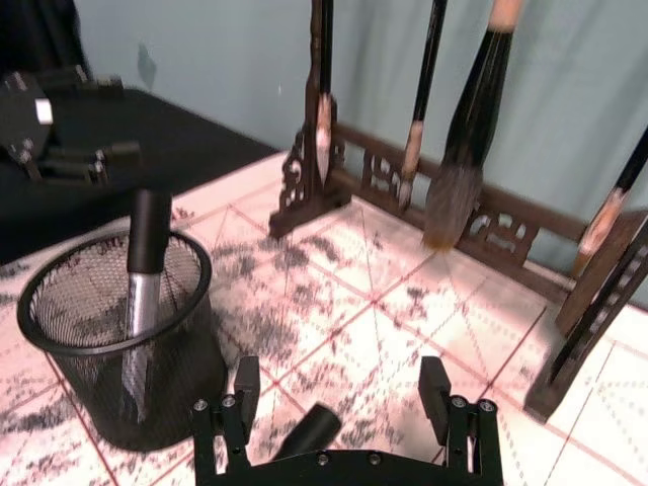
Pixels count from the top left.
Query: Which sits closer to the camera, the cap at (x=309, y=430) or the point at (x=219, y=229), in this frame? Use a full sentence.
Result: In the comparison between the cap at (x=309, y=430) and the point at (x=219, y=229), the closer to the camera is the cap at (x=309, y=430).
